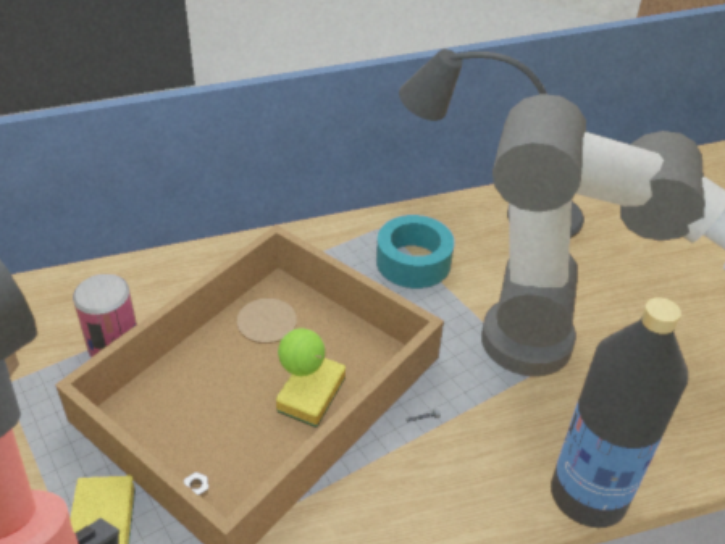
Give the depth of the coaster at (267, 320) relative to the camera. 116.0 cm, roughly.
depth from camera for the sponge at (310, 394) Depth: 103.9 cm.
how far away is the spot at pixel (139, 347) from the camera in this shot Depth: 105.8 cm.
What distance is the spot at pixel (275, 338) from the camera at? About 113.7 cm.
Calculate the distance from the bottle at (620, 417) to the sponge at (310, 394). That's roughly 38.1 cm.
